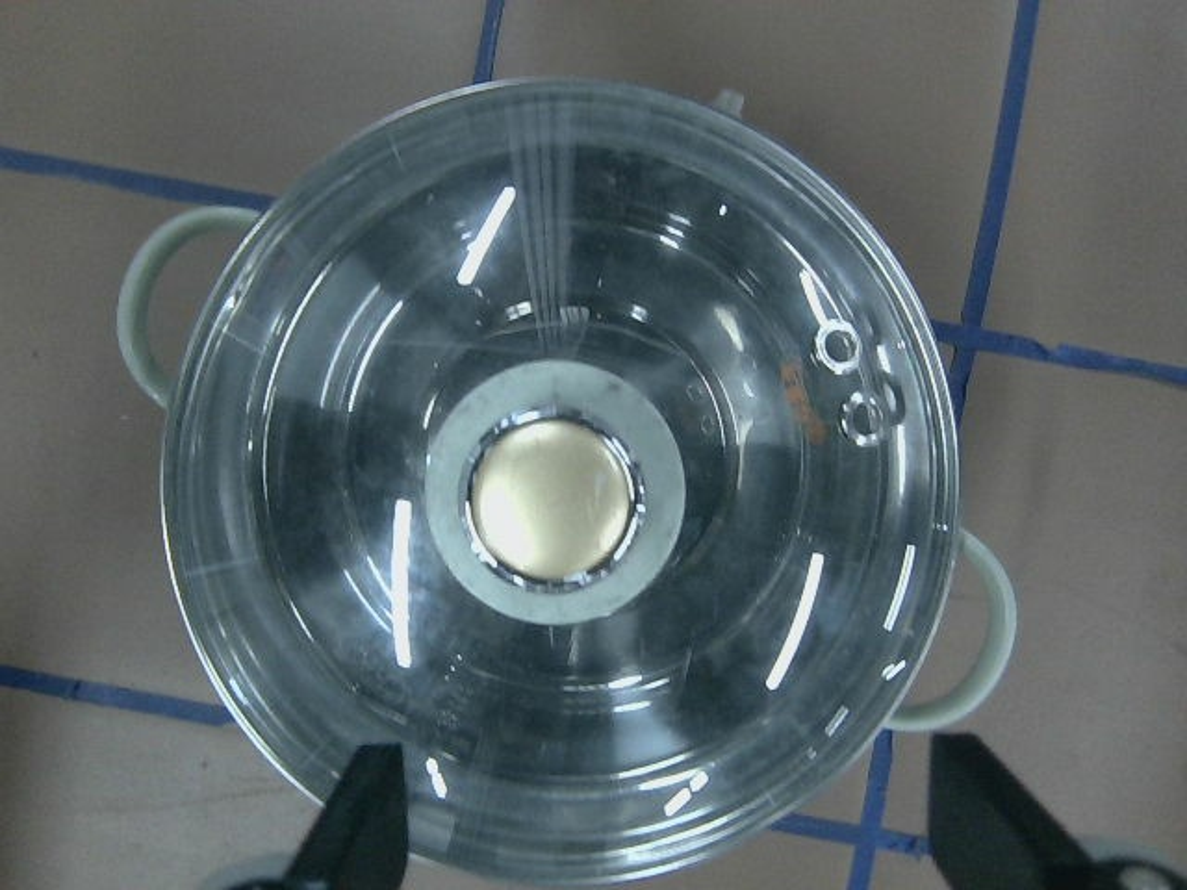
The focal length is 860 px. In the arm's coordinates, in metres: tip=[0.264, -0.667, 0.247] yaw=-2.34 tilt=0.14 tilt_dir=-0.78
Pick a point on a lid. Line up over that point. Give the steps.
Lid: at (559, 481)
Where the gripper would land: (624, 582)
Gap right in the image ≈ -0.020 m
Gap up in the image ≈ 0.051 m
Image right, in the arm's axes = (cos(yaw), sin(yaw)) = (cos(-2.34), sin(-2.34)) = (-0.696, -0.718)
Image up, in the arm's axes = (-sin(yaw), cos(yaw)) = (0.718, -0.696)
Move = gap right × image right + gap up × image up = -0.020 × (-0.696, -0.718) + 0.051 × (0.718, -0.696) = (0.051, -0.021) m
Target = tip + move = (0.264, -0.667) + (0.051, -0.021) = (0.315, -0.688) m
Distance to move = √(0.051² + (-0.021)²) = 0.055 m
Lined up already (within 0.02 m)? 0.055 ≥ 0.02, so no
